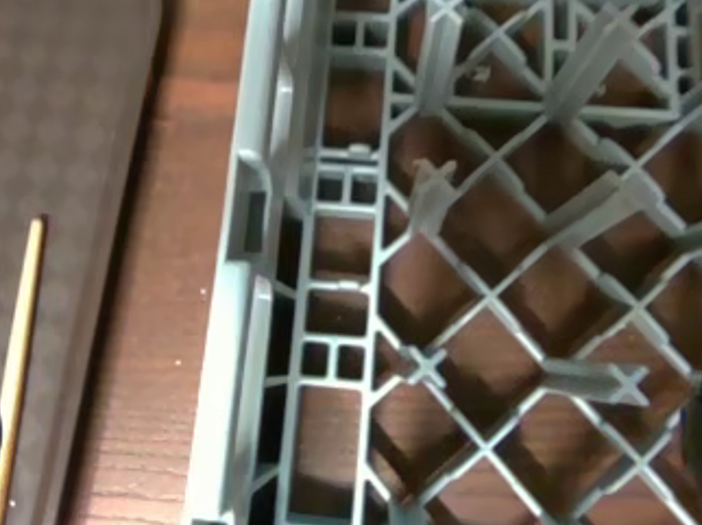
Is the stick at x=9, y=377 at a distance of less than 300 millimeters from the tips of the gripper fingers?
yes
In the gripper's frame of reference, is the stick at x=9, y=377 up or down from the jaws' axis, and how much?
124 millimeters down
